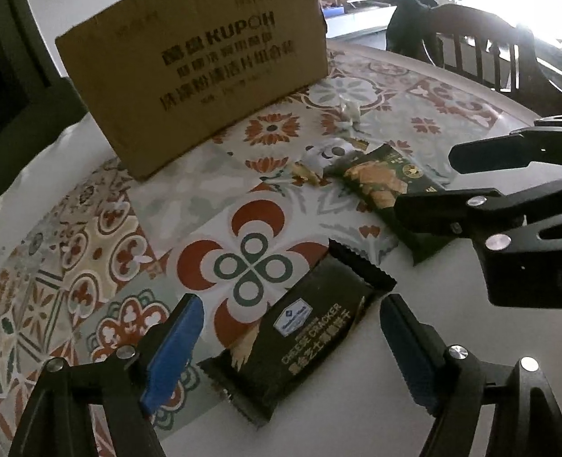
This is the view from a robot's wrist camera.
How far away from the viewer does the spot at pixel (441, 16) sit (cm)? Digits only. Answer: 31.4
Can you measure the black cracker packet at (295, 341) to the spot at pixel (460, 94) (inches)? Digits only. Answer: 11.4
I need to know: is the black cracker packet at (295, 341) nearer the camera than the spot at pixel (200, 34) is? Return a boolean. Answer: true
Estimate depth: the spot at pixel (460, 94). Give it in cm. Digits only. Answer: 22.2
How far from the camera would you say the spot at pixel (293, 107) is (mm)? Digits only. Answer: 244
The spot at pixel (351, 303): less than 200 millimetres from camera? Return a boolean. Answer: true
